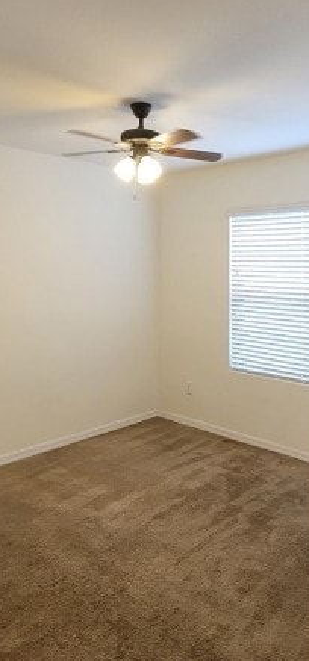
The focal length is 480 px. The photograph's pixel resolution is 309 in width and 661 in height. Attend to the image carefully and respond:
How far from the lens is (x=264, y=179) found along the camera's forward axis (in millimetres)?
3979

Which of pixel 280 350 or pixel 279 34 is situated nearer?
pixel 279 34

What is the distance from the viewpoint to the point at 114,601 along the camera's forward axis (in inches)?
94.6

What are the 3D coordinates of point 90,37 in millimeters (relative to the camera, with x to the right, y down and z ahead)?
(-264, -1210, 1882)

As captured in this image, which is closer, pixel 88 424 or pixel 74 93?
pixel 74 93

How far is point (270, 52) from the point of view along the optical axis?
1.95 m

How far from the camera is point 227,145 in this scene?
3595 millimetres

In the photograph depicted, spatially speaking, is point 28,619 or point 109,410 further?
point 109,410

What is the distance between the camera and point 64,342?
4335mm

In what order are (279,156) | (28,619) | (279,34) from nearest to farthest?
(279,34) → (28,619) → (279,156)

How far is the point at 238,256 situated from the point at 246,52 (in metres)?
2.45

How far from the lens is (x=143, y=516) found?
3.15 meters

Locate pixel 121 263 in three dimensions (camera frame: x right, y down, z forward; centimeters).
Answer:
(-31, -67, 469)

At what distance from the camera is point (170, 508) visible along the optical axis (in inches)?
128

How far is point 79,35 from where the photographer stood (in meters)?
1.87

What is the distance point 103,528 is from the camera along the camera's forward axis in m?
3.03

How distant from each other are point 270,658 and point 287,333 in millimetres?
2481

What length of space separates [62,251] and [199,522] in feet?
8.03

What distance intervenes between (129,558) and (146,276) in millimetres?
2850

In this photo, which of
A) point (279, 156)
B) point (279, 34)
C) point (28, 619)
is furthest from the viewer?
point (279, 156)

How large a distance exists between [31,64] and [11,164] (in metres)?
1.72

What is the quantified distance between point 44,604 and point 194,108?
2.70 metres

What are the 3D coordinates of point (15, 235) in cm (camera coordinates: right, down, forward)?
(-111, -79, 389)
